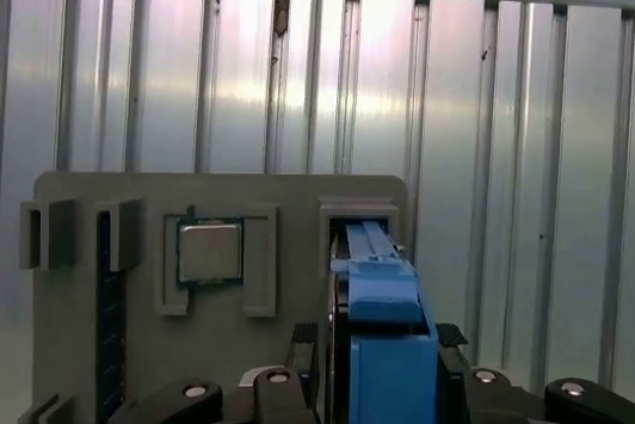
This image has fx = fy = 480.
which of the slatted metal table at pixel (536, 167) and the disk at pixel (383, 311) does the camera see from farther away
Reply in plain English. Looking at the slatted metal table at pixel (536, 167) and the disk at pixel (383, 311), the one further back is the slatted metal table.
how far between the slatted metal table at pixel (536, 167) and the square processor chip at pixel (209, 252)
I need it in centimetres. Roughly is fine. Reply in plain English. The slatted metal table at pixel (536, 167) and the square processor chip at pixel (209, 252) are 19 centimetres apart.
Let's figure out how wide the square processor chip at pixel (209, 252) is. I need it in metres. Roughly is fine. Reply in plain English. The width of the square processor chip at pixel (209, 252) is 0.03 metres.
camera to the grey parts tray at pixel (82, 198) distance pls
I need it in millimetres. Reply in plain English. In this image, the depth of the grey parts tray at pixel (82, 198) is roughly 261 millimetres.
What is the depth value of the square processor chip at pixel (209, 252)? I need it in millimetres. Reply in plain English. Measured from the camera, the square processor chip at pixel (209, 252) is 252 millimetres away.
